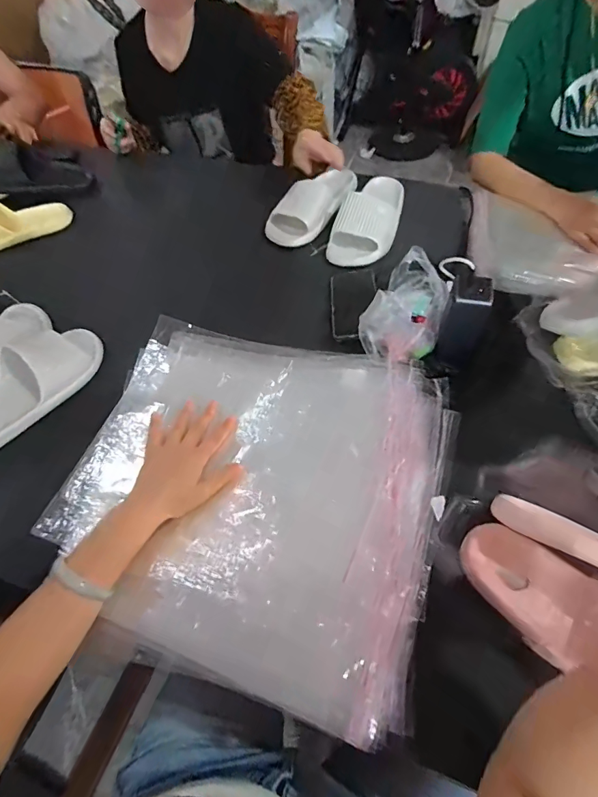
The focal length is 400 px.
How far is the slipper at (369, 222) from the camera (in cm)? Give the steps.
Edge pixels: (380, 176), (352, 267)
True span across the line of sight ~ 18.8 cm
Span in pixels = sqrt((380 - 352)**2 + (267 - 176)**2) = 95 px
Distance = focal length * true span / span in pixels = 400 * 18.8 / 95 = 79.2 cm
